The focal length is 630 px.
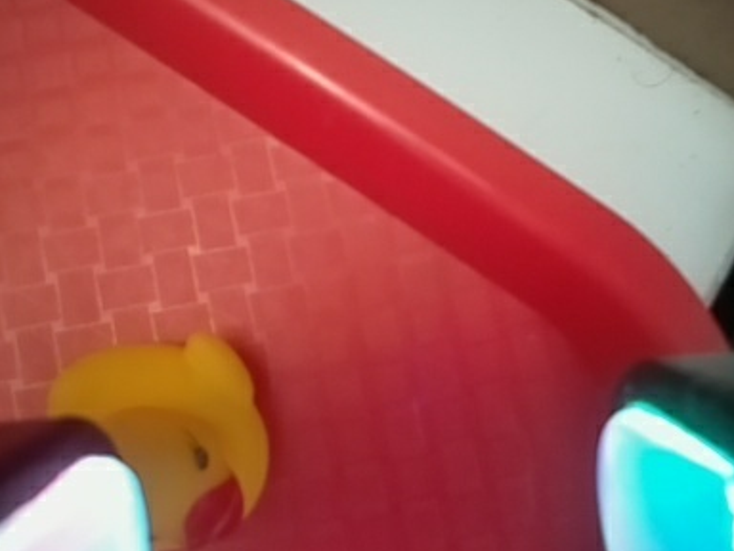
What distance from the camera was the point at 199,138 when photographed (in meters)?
0.118

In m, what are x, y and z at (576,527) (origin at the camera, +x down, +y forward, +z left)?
(0.045, 0.113, -0.037)

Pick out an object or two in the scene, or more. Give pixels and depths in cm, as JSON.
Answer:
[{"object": "duck", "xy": [174, 429], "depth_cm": 9.2}]

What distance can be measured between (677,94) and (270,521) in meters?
0.117

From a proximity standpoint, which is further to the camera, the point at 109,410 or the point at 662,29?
the point at 662,29

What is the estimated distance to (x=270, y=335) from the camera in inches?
4.54

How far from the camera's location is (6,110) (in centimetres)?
11.6

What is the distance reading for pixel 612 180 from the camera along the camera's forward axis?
4.99 inches

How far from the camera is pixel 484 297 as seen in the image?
0.118 meters

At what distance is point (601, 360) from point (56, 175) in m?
0.106

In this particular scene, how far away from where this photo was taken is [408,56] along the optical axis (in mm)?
127

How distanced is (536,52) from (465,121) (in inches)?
1.45

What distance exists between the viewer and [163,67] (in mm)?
119

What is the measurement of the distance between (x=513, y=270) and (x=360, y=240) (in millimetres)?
29

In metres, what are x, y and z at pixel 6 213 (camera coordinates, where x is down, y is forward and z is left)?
(-0.011, 0.114, 0.066)

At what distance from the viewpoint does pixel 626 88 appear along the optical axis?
0.129 meters
